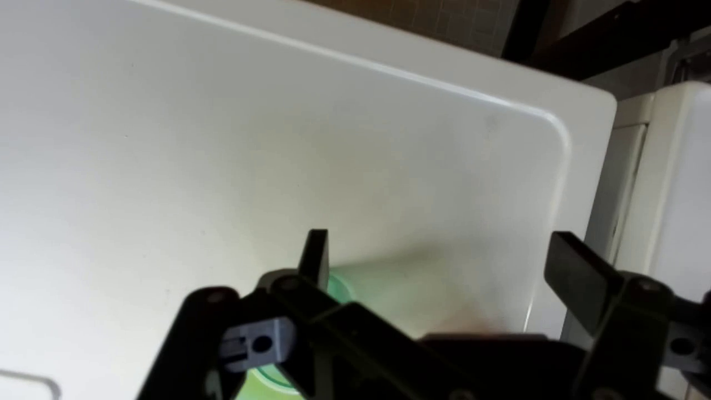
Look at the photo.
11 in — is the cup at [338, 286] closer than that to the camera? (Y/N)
N.

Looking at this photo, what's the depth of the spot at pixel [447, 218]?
The depth is 14.7 in.

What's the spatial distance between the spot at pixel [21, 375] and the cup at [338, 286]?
Estimated: 10.7 in.

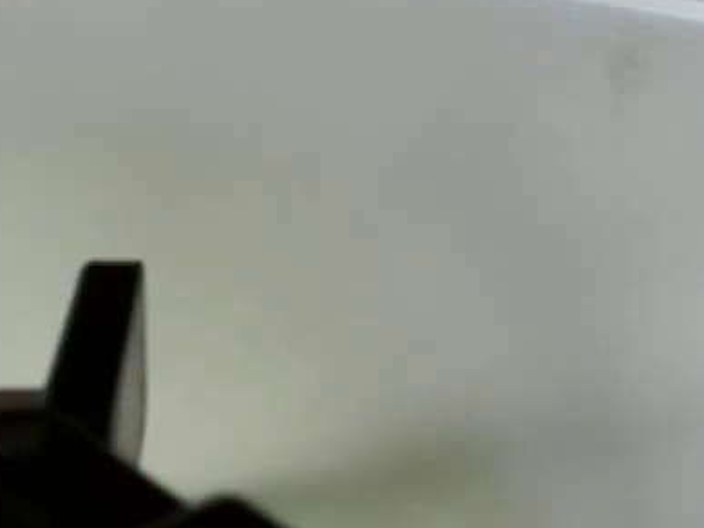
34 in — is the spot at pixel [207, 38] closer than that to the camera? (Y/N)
Y.

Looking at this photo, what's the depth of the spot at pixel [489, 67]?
The depth is 16.4 in.

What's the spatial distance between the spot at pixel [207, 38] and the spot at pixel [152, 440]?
Estimated: 5.1 in.

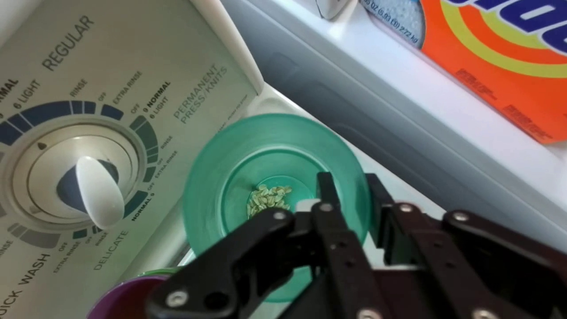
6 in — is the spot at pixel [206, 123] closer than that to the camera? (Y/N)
N.

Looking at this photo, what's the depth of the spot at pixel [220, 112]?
The depth is 9.5 in.

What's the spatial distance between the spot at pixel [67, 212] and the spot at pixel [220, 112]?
Estimated: 4.5 in.

